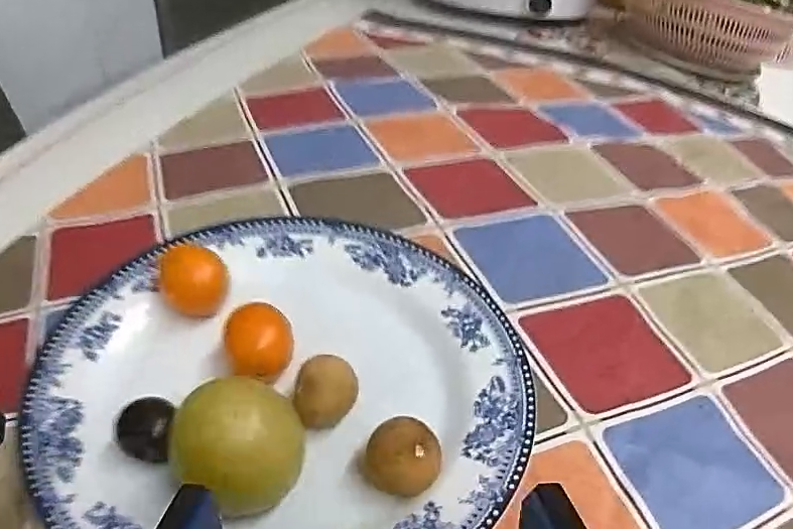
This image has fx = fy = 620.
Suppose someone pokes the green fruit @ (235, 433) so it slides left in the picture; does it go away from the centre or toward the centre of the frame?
away from the centre

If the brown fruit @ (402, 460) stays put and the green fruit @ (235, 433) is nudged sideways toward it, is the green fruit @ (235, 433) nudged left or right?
right

